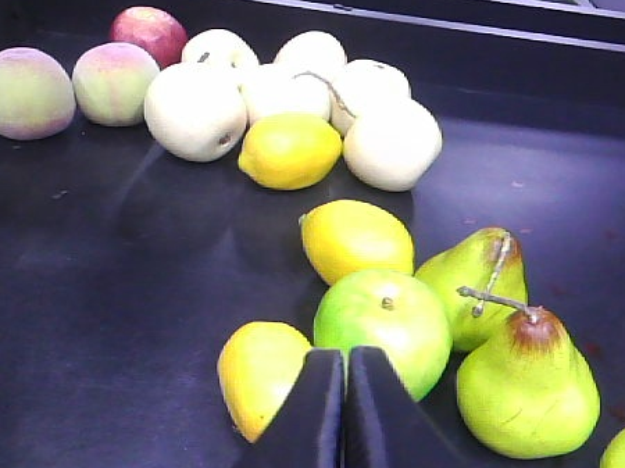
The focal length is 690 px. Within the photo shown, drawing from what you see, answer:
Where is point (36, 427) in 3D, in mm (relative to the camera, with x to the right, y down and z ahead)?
(-148, 104, 380)

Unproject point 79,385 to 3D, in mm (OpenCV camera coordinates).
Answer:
(-134, 87, 405)

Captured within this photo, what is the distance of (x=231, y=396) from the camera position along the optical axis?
1.211 feet

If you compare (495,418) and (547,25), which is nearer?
(495,418)

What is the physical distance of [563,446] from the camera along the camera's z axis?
36.6cm

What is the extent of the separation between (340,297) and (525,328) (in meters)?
0.10

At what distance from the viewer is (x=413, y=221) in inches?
22.74

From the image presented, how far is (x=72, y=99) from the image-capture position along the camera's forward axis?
0.62 metres

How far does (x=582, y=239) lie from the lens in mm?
583

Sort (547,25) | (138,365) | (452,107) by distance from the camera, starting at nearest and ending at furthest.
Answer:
(138,365), (452,107), (547,25)

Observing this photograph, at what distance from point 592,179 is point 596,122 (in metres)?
0.14

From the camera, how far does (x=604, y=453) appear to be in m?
0.37

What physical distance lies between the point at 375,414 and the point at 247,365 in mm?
281

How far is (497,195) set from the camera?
0.63 m

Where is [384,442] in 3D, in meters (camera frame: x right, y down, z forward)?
(0.009, 0.026, 0.085)

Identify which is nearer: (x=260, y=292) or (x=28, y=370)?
(x=28, y=370)

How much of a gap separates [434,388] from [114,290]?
0.22 m

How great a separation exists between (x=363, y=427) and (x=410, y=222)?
49.1cm

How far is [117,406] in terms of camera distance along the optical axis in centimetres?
39.5

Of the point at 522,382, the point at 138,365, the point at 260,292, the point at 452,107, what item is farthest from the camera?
the point at 452,107

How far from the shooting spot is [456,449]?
1.288 ft

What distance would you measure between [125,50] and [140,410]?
1.203 feet

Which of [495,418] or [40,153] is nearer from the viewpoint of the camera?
[495,418]
